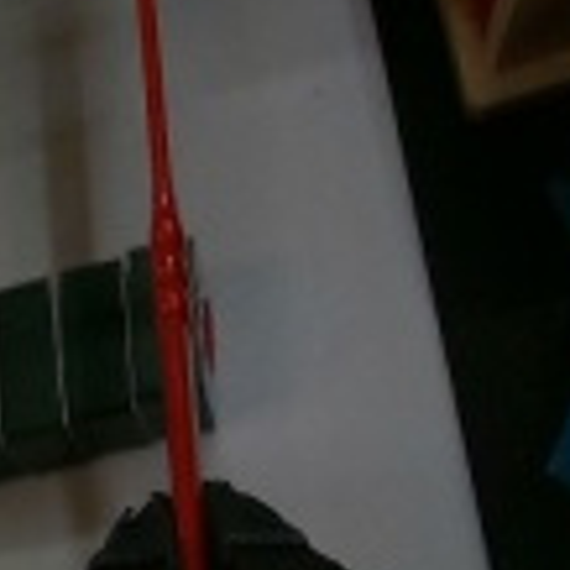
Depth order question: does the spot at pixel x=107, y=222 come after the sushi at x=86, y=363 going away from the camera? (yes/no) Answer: Yes
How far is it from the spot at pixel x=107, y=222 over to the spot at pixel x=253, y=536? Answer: I get 176 mm.
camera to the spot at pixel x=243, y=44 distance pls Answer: About 293 mm.
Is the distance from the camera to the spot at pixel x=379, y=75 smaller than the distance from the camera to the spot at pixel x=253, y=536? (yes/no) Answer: No
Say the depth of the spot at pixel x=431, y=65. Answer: That's 290 mm.
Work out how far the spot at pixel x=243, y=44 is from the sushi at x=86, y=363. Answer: approx 110 mm
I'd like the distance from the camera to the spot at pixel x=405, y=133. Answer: Its depth is about 283 mm.
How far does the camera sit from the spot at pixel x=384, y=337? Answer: The depth is 262 mm.
